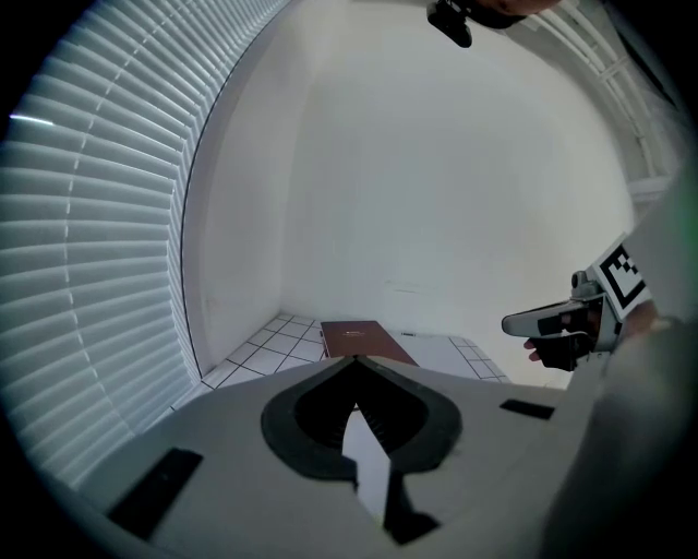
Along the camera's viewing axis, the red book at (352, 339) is fourteen inches out.
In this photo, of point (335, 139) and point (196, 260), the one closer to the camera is point (196, 260).
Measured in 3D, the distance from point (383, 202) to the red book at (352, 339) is fourteen inches.
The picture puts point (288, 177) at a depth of sixteen inches.
